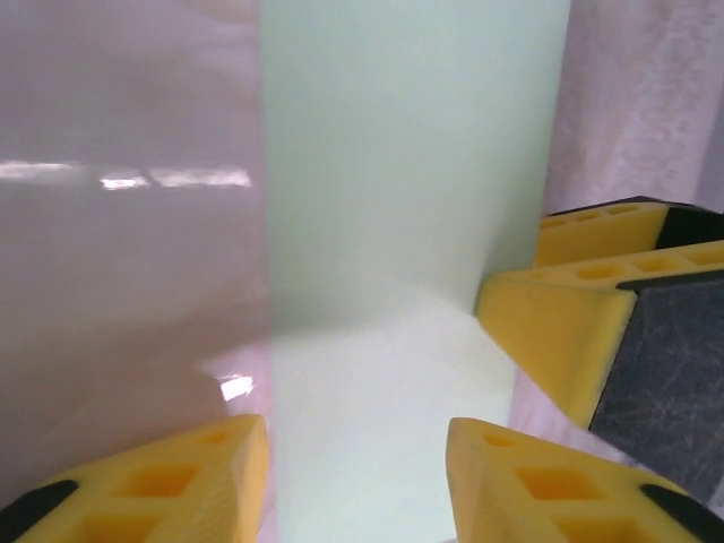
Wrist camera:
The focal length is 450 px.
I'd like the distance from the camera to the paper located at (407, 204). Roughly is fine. ~119 mm
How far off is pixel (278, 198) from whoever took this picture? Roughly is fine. ~92 mm
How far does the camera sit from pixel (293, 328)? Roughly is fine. ~103 mm
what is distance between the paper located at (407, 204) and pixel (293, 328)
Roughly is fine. ~45 mm
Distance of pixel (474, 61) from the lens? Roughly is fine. ~121 mm
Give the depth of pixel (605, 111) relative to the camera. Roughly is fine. ~220 mm
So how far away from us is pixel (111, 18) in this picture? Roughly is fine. ~63 mm
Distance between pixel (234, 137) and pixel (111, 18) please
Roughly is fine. ~25 mm
